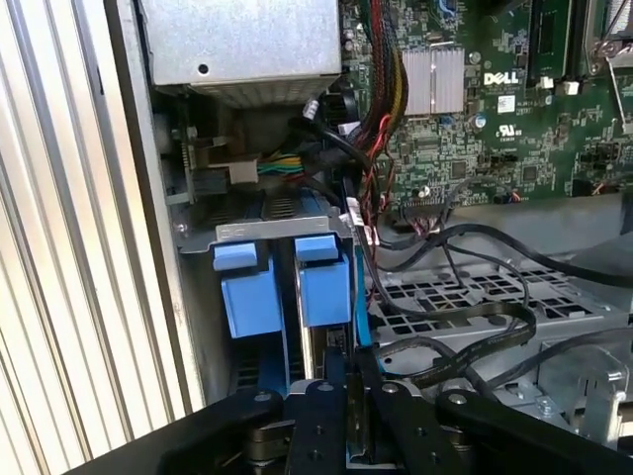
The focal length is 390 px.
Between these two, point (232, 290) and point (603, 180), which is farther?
point (603, 180)

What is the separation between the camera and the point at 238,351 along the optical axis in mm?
269

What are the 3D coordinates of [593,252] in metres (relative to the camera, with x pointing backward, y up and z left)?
(-0.272, -0.007, -0.195)

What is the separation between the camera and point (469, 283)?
312 mm

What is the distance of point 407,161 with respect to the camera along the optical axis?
0.940 feet

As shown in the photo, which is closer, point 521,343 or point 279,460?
point 279,460

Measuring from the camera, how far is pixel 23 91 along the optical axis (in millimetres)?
266

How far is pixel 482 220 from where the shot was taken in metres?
0.319

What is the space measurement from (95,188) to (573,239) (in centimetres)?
38.9

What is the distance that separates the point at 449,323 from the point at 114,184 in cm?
25.8

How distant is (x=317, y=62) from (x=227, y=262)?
0.259ft

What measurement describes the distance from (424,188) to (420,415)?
0.226m

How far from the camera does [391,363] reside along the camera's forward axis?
240 millimetres

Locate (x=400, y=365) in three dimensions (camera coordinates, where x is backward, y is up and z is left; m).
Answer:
(-0.240, -0.075, -0.052)

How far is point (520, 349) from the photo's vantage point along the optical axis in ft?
0.808

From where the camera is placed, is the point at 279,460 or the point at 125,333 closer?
the point at 279,460

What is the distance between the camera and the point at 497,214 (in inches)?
12.59

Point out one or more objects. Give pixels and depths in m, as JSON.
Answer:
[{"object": "circuit board", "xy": [495, 119], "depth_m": 0.286}]
